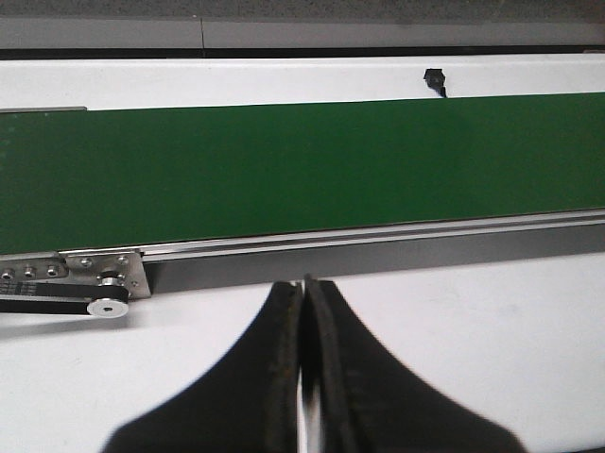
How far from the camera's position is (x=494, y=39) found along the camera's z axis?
2.089ft

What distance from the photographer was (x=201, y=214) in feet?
1.153

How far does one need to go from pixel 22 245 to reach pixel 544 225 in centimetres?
40.2

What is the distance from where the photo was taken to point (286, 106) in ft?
1.436

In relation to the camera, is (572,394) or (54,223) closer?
(54,223)

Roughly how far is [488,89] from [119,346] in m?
0.519

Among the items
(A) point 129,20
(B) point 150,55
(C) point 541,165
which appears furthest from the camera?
(B) point 150,55

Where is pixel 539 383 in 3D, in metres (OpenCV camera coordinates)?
(0.183, 0.138, 0.362)

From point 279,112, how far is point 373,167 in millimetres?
105

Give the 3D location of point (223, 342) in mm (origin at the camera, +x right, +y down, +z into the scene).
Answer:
(-62, 107, 362)

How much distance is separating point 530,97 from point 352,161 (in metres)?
0.215

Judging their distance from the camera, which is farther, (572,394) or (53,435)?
(572,394)

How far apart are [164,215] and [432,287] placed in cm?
23.5

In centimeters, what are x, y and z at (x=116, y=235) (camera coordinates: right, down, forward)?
(-13.4, 2.1, 33.4)

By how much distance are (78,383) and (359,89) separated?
43.2cm

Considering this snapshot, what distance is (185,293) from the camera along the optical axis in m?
0.385

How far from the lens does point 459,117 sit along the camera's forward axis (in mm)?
447

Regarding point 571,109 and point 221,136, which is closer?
point 221,136

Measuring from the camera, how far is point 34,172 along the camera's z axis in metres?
0.364

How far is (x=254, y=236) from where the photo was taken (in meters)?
0.344

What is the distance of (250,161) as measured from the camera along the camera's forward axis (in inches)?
15.36

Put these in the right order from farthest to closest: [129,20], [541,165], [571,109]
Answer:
[129,20] > [571,109] > [541,165]

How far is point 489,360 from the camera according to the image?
0.371m
